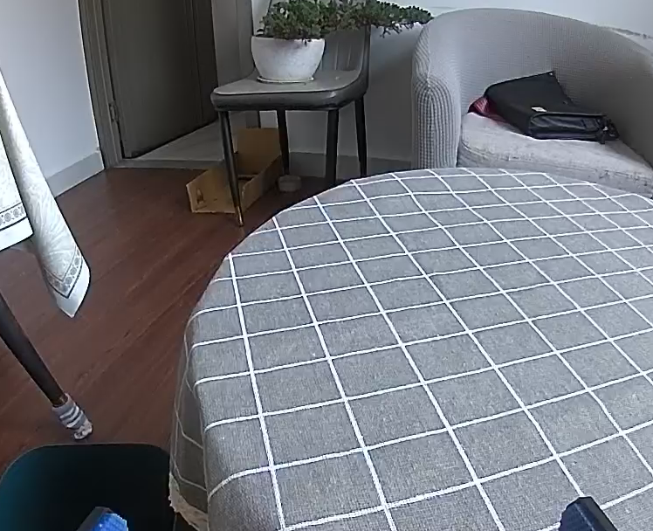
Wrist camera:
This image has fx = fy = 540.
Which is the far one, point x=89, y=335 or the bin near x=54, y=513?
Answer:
point x=89, y=335
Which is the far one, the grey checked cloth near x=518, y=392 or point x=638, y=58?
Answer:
point x=638, y=58
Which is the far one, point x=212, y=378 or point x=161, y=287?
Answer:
point x=161, y=287
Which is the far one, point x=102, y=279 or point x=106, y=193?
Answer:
point x=106, y=193
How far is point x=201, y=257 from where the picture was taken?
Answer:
5.0 feet
